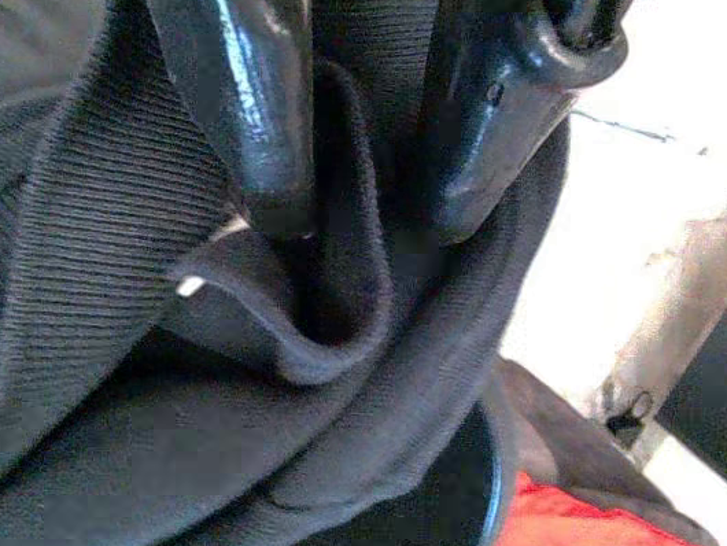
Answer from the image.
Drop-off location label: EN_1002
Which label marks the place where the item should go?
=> It should go to the location labelled EN_1002.
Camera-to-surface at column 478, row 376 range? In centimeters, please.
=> 10.4 cm
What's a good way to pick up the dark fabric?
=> Pinch a raised fold and lift gently.
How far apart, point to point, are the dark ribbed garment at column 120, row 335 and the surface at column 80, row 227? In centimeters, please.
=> 1.8 cm
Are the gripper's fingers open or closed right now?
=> The gripper is open, with a gap between its two fingers.
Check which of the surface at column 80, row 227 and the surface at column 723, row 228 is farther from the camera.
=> the surface at column 723, row 228
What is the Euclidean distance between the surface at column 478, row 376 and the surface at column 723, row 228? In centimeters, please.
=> 132.2 cm
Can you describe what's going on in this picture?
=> Two glossy black gripper fingers reach down from the top over a bunched, dark piece of fabric with a ribbed section on the left. A patch of bright red and some brownish material show at the lower right. Behind them is a brightly lit, pale surface.
